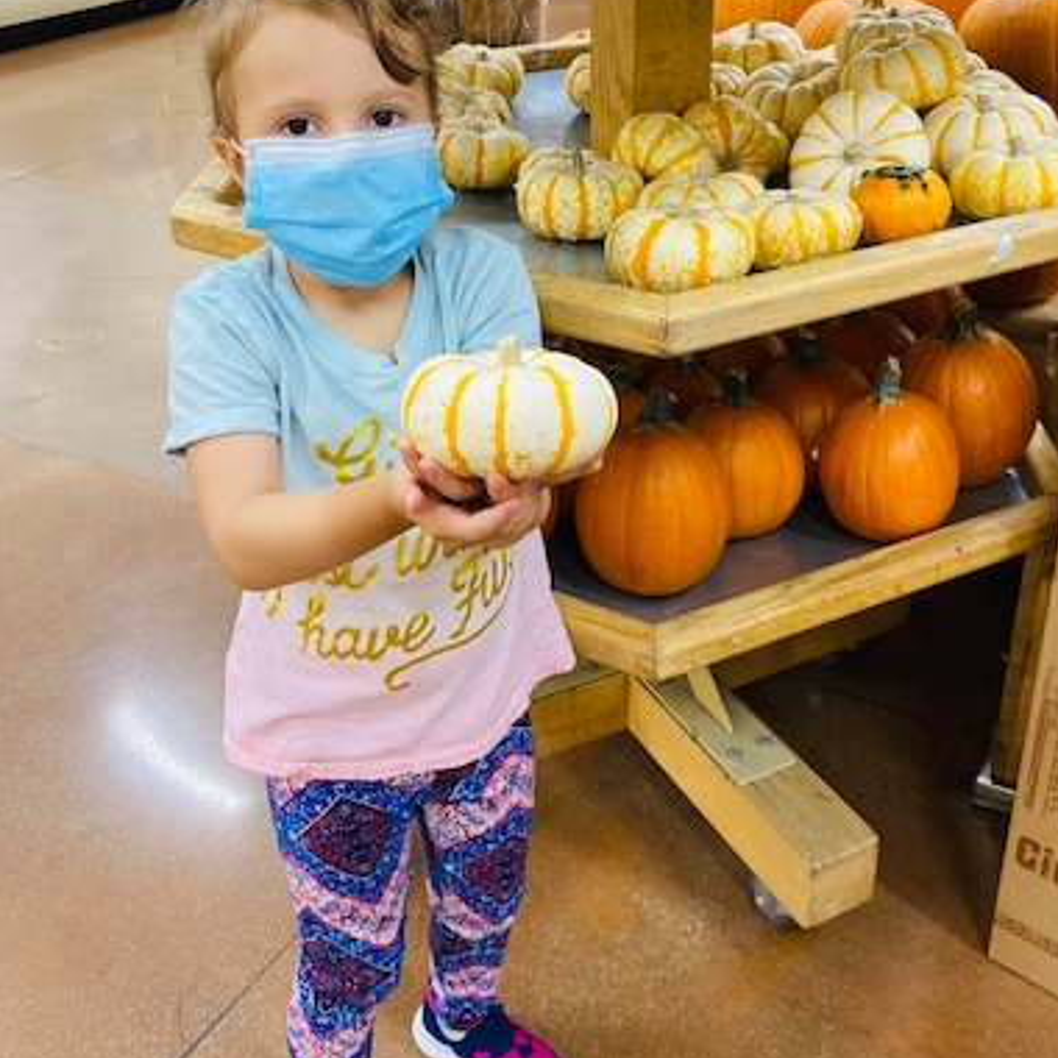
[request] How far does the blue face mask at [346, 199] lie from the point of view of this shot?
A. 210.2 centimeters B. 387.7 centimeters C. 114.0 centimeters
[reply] C
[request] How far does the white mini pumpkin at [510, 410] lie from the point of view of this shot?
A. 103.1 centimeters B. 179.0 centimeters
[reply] A
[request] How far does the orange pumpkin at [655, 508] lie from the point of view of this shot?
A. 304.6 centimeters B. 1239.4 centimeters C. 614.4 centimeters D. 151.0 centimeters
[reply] D
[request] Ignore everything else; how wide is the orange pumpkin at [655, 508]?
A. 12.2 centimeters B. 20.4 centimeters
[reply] A
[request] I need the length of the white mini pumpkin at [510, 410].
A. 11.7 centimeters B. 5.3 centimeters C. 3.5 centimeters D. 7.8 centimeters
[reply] A
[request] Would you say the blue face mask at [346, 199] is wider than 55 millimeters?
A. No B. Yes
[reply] B
